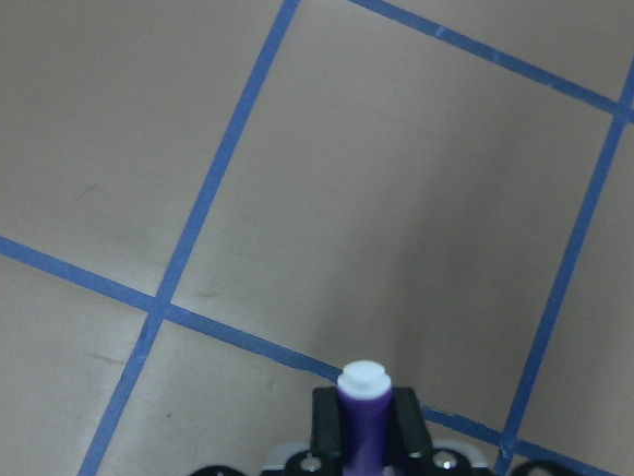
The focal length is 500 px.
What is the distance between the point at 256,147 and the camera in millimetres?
320

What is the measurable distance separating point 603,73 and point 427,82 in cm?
12.4

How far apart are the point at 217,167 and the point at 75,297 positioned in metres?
0.12

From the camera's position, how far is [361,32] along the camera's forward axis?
0.33 m

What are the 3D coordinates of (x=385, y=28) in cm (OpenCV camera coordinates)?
(4.5, -13.8, 33.1)

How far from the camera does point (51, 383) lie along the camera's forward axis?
302 mm

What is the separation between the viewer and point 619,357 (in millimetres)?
326

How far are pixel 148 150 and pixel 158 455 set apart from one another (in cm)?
18.5

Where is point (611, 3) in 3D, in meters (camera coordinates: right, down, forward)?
(0.204, -0.162, 0.343)

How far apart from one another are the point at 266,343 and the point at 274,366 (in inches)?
0.58

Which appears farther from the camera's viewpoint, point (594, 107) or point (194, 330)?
point (594, 107)

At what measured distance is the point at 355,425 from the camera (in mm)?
137

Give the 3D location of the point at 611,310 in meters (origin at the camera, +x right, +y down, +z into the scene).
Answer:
(0.193, 0.048, 0.328)

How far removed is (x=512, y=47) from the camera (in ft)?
1.10

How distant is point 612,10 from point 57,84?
37.1 cm

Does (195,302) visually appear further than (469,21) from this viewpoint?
No

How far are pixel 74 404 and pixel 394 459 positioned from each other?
0.23 m

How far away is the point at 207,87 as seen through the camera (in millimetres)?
320

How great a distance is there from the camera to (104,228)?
310 millimetres

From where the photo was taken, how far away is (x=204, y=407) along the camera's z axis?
30.7 centimetres
